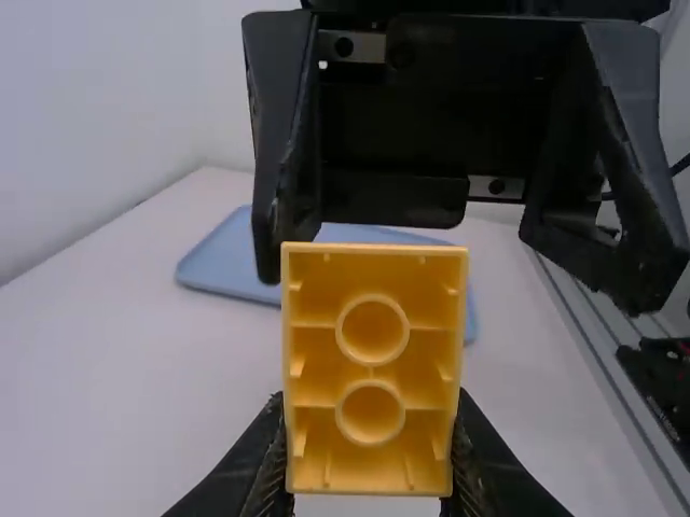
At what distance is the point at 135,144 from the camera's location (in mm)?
662

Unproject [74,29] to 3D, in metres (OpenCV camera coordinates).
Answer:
(-0.340, -0.284, 0.507)

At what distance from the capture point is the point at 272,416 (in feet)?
0.251

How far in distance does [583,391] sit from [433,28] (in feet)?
1.504

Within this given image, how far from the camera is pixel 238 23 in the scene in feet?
2.480

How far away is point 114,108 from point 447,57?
2.046 feet

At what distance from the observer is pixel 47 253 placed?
532mm

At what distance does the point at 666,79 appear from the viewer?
682mm

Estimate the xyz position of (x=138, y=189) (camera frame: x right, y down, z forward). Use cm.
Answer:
(-35.6, -12.1, 69.0)

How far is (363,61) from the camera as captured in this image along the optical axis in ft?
0.433

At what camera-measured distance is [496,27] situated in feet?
0.387

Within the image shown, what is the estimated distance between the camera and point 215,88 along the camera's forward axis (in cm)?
81.3

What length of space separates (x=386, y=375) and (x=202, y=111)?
0.876 m

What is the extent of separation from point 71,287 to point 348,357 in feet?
1.652

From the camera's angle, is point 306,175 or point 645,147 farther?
point 306,175

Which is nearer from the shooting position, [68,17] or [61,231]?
[68,17]

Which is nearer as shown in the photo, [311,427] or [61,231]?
[311,427]

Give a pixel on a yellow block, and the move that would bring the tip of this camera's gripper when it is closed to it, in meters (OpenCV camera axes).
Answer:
(371,364), offset (0.003, -0.016, -0.019)
